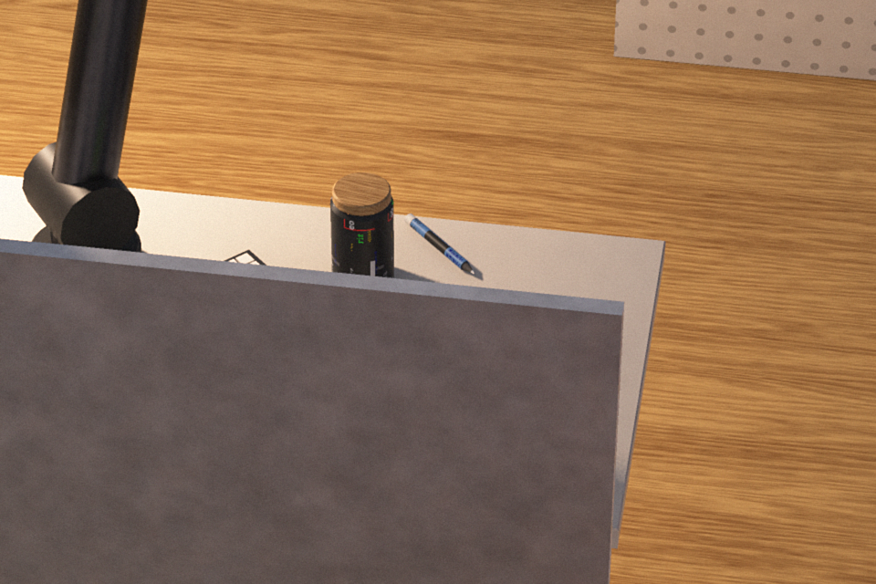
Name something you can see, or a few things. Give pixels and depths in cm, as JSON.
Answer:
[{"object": "marker", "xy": [438, 243], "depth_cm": 357.7}]

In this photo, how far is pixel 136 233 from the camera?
355.7 cm

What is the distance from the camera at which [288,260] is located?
3.570 m

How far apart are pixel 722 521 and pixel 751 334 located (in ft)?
1.375

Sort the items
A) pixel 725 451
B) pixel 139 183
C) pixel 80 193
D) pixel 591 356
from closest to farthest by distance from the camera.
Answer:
1. pixel 591 356
2. pixel 80 193
3. pixel 725 451
4. pixel 139 183

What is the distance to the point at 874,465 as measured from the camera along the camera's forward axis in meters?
4.290

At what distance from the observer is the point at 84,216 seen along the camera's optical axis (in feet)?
11.278

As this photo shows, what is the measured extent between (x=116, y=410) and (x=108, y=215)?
602mm

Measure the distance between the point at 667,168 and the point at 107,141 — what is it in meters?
1.620

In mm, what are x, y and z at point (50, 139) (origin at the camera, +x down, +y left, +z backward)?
(-253, 640, -4908)

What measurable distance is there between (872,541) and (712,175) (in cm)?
87.1

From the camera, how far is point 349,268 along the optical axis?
3.491m

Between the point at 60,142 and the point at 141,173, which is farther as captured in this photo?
the point at 141,173

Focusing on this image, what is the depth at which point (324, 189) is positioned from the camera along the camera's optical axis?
480.3cm

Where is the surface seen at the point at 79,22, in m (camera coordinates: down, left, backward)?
(-0.304, 0.403, -3.345)

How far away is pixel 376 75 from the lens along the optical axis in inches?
198.91

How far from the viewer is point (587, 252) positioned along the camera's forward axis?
3583mm

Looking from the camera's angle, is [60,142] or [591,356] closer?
[591,356]
